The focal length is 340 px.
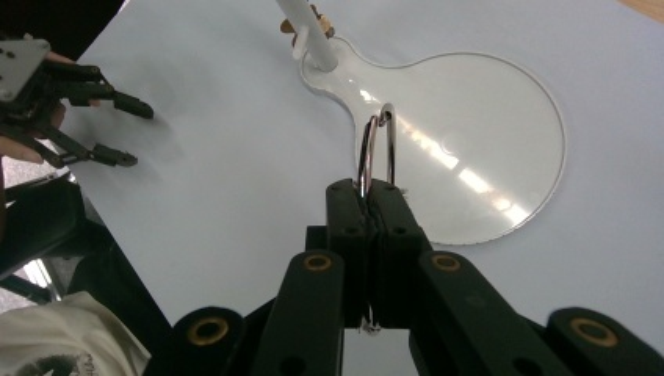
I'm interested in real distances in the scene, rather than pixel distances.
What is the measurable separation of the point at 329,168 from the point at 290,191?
0.151 feet

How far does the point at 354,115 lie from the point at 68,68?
0.28 meters

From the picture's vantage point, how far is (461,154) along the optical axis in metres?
0.29

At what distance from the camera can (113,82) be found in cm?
43.5

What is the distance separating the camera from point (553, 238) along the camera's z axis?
26.7 cm

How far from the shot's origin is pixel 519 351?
0.05m

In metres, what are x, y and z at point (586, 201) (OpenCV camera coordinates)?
(0.199, 0.011, 0.264)

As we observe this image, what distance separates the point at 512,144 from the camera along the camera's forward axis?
276mm

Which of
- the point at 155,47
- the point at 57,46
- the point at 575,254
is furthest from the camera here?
the point at 57,46

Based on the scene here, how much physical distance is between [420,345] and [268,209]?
28.4cm

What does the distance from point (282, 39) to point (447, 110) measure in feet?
0.64

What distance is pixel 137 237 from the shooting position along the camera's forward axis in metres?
0.39

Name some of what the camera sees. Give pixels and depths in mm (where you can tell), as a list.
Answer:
- ring (376, 141)
- glossy dish (501, 180): 274 mm

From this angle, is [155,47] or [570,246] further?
[155,47]

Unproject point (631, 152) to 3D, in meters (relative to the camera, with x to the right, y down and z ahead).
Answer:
(0.231, -0.027, 0.259)

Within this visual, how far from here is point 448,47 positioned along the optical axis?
31.5 centimetres

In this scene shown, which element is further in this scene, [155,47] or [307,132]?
[155,47]

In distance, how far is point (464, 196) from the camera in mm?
280
